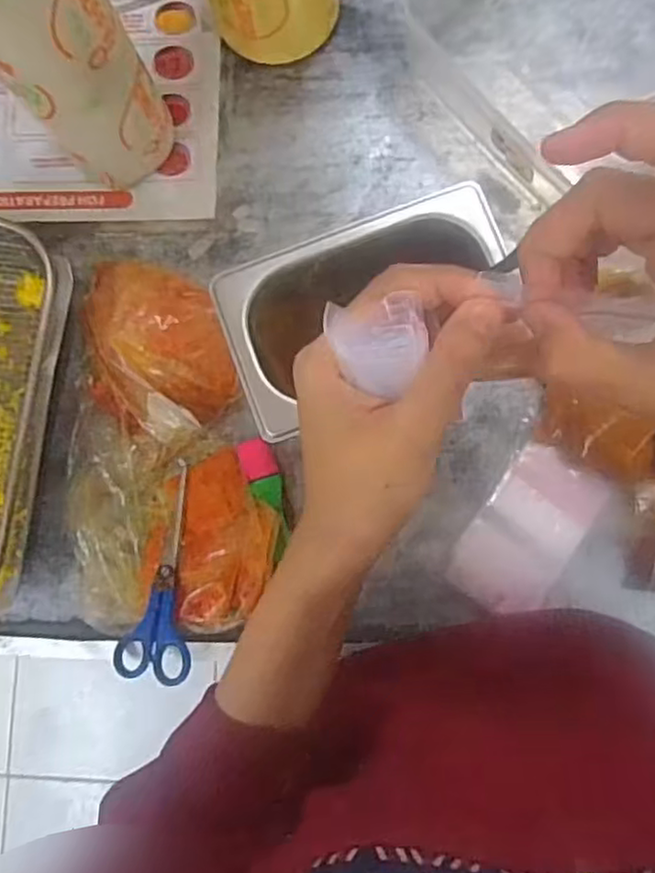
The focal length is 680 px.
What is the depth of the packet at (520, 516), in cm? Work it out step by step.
Edge pixels: (575, 463), (480, 605)
Physical size across the line of sight ≈ 13.0 cm
Size in pixels = √((575 - 480)² + (605 - 463)²) = 171 px
Depth = focal length × physical size / size in pixels = 680 × 13.0 / 171 = 51.7 cm
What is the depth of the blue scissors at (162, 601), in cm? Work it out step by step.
Edge pixels: (181, 466), (180, 684)
Physical size across the line of sight ≈ 16.8 cm
Size in pixels = √((181 - 180)² + (684 - 466)²) = 218 px
Depth = focal length × physical size / size in pixels = 680 × 16.8 / 218 = 52.4 cm
